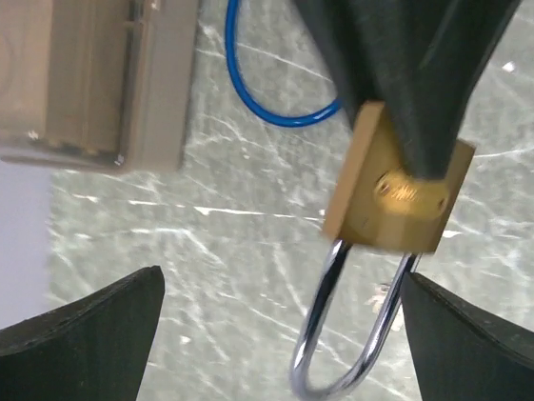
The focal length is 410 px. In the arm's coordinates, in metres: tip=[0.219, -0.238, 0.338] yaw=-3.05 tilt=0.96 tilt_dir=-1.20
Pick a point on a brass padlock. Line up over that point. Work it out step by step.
Brass padlock: at (387, 213)
Spot straight below the gripper: (401, 252)
Gap right in the image ≈ 0.038 m (as if seen from straight overhead; perspective puts the point's pixel left of the landing spot)
Gap up in the image ≈ 0.024 m
Image right, in the arm's axes = (cos(yaw), sin(yaw)) = (cos(-3.05), sin(-3.05)) = (-0.996, -0.091)
Image up, in the arm's axes = (-sin(yaw), cos(yaw)) = (0.091, -0.996)
Move = gap right × image right + gap up × image up = 0.038 × (-0.996, -0.091) + 0.024 × (0.091, -0.996) = (-0.036, -0.027) m
New position = tip + move = (0.219, -0.238) + (-0.036, -0.027) = (0.183, -0.265) m
Length of the move = √((-0.036)² + (-0.027)²) = 0.045 m
Lined up before moving (within 0.02 m)? 0.045 ≥ 0.02, so no
